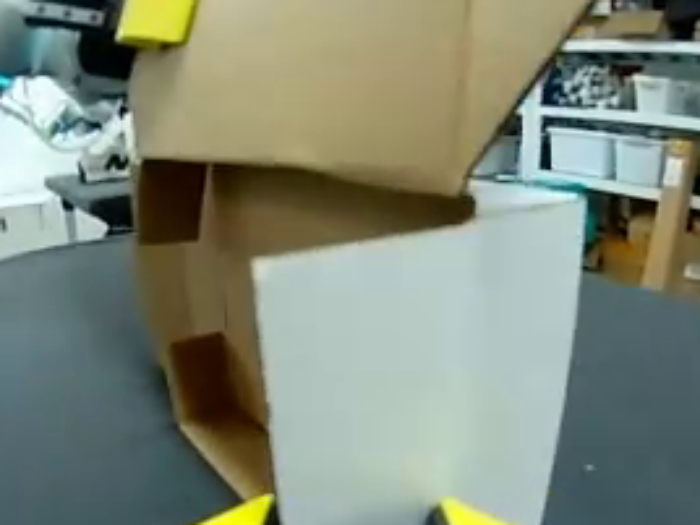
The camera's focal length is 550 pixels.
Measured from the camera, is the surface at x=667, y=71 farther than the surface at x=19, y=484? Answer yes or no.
yes
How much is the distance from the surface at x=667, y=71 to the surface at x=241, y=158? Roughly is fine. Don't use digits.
two hundred eighty-eight centimetres
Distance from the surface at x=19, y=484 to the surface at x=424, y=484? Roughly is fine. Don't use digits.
twenty-two centimetres
